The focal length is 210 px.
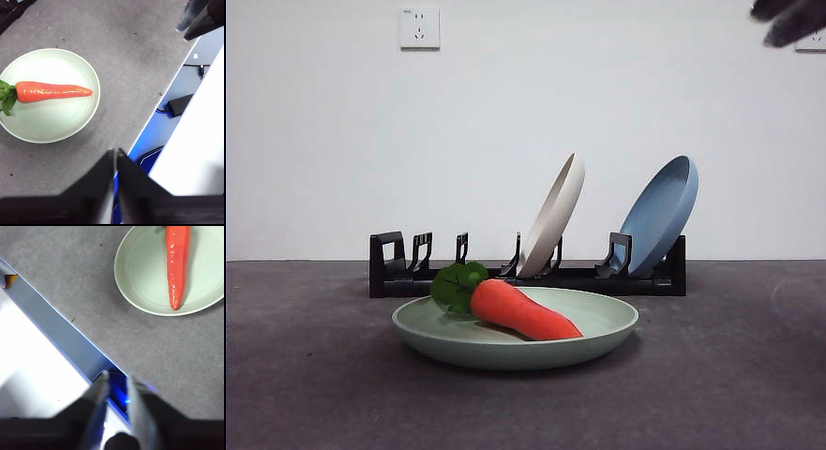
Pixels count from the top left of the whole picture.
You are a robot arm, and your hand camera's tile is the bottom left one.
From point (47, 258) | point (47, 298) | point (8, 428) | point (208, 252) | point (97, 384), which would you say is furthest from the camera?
point (47, 258)

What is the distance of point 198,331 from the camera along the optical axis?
0.985 feet

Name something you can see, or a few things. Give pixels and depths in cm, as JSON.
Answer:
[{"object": "plate", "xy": [143, 281], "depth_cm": 35.2}]

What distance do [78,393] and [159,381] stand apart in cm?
13.2

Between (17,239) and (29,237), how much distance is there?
0.121 feet

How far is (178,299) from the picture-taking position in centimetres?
30.6

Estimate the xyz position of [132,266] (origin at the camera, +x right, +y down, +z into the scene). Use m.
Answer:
(0.037, -0.126, 0.369)

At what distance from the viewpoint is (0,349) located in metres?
0.43

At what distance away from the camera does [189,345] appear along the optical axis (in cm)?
30.0

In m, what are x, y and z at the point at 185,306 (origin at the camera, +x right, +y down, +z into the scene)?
(0.110, -0.046, 0.310)

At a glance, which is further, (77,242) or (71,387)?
(77,242)

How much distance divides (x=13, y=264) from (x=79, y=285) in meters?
0.19

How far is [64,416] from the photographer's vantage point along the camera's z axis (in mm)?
79

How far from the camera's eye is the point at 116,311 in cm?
35.8

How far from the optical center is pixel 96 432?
0.302ft

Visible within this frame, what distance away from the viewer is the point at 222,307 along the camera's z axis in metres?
0.30

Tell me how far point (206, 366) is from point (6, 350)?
0.36 metres

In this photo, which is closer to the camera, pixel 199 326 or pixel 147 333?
pixel 199 326
